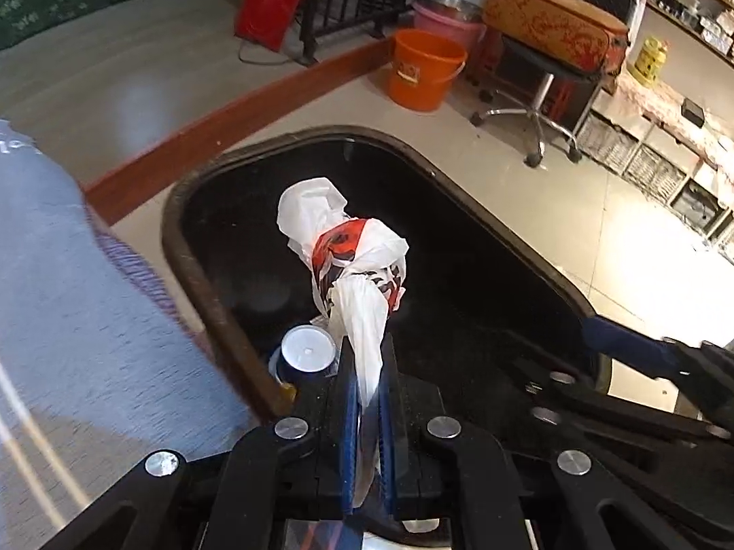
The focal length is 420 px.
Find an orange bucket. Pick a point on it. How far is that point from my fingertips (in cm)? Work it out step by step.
Where the fingertips would meet: pixel (367, 351), depth ≈ 13.1 cm
Orange bucket: pixel (425, 68), depth ≈ 140.3 cm
Forward = object depth - fingertip depth = 140.3 - 13.1 = 127.2 cm
Right of the fingertips ≈ 20.4 cm
Down from the fingertips ≈ -66.3 cm
Total distance = √(forward² + right² + down²) = √(127.2² + 20.4² + (-66.3)²) = 144.9 cm
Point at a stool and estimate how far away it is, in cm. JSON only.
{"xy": [544, 85], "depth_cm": 145.6}
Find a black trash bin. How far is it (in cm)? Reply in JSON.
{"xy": [503, 261], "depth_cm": 28.8}
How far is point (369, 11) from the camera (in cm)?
159.1
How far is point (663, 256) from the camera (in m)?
1.314
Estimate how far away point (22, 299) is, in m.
0.135
